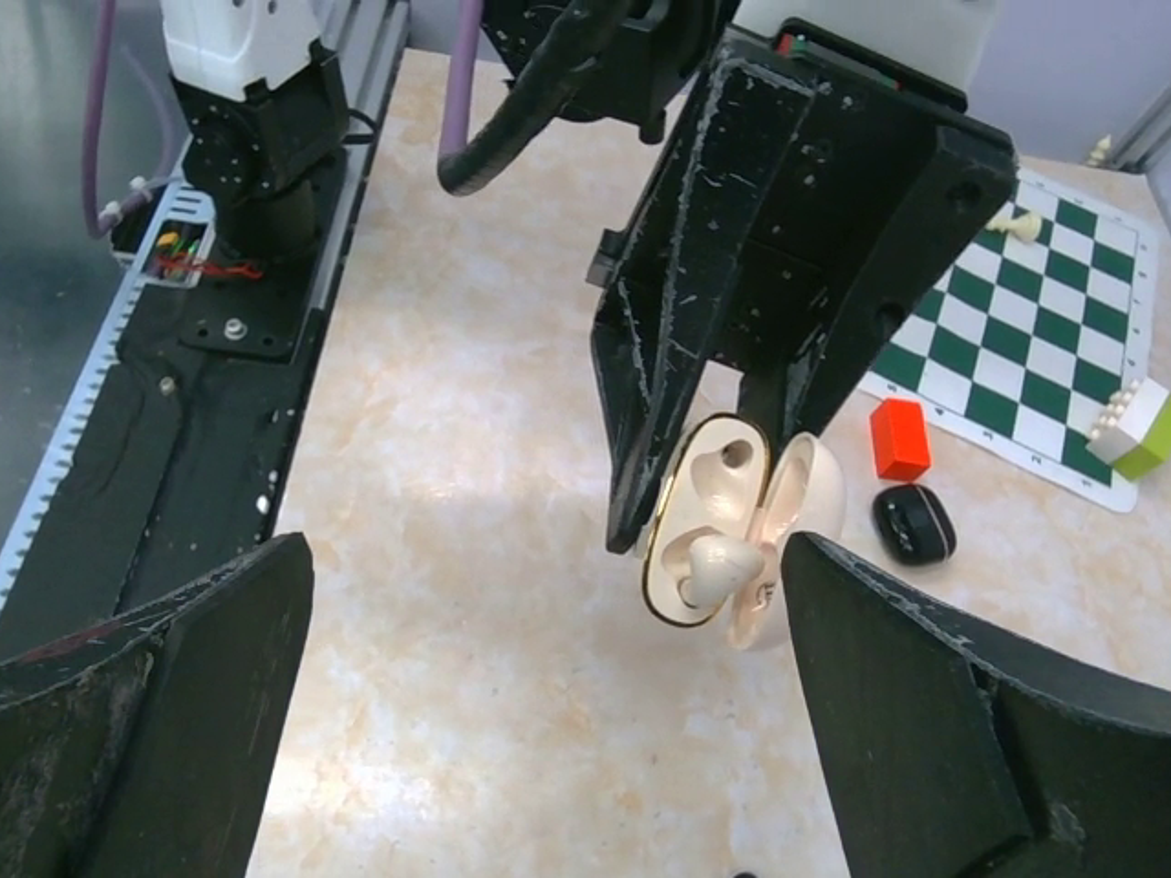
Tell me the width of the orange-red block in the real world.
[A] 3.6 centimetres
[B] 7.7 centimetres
A

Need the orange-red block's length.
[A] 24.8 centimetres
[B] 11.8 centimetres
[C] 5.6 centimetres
C

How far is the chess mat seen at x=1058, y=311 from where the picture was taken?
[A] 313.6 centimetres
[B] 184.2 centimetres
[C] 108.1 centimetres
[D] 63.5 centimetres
D

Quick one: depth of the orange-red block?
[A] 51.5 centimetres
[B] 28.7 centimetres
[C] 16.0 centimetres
A

